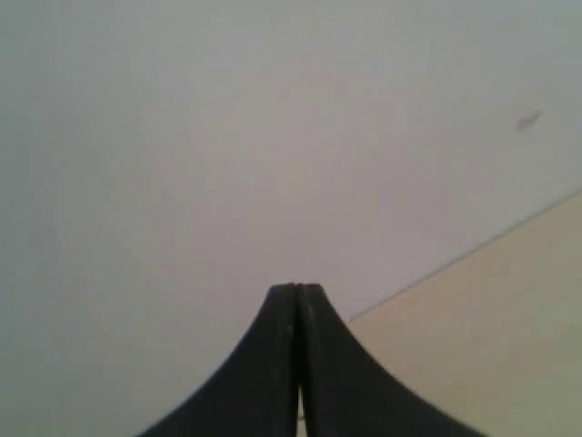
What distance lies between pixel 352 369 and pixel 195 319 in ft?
1.481

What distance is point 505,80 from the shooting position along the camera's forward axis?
0.376m

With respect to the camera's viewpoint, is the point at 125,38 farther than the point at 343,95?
No

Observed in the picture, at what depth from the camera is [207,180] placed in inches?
15.17

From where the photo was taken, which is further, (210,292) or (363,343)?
(363,343)

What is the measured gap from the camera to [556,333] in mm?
408

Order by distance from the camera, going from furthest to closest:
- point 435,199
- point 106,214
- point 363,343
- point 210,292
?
point 363,343 > point 210,292 > point 435,199 > point 106,214

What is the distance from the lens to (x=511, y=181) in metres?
0.452

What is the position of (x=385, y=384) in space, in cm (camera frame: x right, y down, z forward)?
(1.5, 2.9, 7.1)

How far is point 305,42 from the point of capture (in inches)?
12.69

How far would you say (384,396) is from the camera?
0.067 m

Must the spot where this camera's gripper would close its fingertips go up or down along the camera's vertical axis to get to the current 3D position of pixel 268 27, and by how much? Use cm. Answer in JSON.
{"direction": "up", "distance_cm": 14.9}

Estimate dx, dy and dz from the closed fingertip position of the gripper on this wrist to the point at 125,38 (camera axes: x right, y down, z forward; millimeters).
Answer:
(-110, -137, 179)

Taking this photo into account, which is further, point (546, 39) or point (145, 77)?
point (546, 39)

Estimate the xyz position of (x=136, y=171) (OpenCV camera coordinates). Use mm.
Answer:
(-124, -21, 366)

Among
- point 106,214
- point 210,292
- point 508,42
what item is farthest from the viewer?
point 210,292

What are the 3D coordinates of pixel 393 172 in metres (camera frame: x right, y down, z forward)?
(0.097, -0.024, 0.416)

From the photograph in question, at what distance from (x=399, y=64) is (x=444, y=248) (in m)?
0.236

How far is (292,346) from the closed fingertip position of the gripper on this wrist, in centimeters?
3.0

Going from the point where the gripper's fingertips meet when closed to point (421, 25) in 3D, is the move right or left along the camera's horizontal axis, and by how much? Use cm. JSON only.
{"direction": "right", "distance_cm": 9.5}

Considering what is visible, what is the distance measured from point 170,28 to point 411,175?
0.247 meters

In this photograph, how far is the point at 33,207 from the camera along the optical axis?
1.209 ft

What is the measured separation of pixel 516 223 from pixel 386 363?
0.685ft

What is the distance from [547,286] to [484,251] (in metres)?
0.080

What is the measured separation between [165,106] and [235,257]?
177 mm

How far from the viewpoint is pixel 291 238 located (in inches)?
17.59

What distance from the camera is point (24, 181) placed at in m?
0.352
